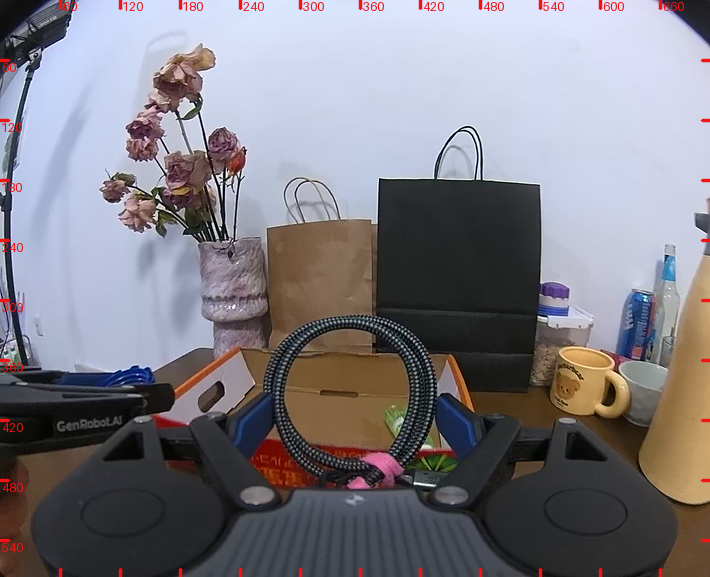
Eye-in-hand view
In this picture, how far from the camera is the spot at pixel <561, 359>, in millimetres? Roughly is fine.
Around 419 mm
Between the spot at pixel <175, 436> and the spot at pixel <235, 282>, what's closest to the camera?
The spot at pixel <175, 436>
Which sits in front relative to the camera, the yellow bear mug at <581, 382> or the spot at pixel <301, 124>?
The yellow bear mug at <581, 382>
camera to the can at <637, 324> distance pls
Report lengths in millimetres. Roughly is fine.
Around 465 mm
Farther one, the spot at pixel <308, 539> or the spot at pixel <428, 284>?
The spot at pixel <428, 284>
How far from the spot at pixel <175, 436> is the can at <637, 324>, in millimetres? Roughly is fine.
Around 708 mm
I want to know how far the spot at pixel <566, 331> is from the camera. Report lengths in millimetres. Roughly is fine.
Around 455 mm
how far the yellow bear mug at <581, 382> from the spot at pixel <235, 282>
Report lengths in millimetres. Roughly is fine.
Around 583 mm
